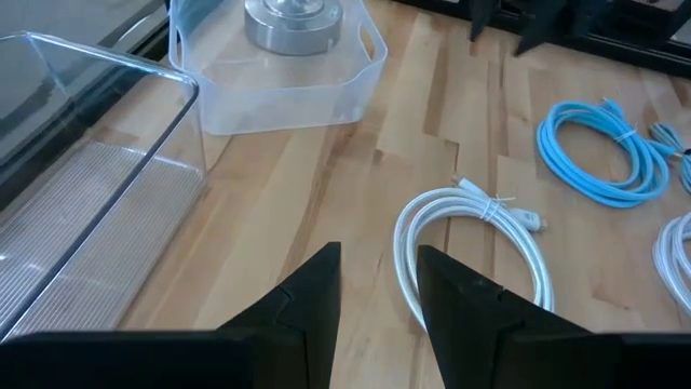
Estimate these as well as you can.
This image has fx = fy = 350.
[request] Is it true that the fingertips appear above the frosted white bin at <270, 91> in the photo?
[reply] No.
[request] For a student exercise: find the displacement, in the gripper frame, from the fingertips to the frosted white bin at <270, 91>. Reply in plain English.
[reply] In the tool frame, the frosted white bin at <270, 91> is offset from the fingertips by 8.5 cm left, 3.7 cm up and 24.9 cm forward.
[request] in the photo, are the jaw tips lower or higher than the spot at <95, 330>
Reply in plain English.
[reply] In the photo, the jaw tips appear higher than the spot at <95, 330>.
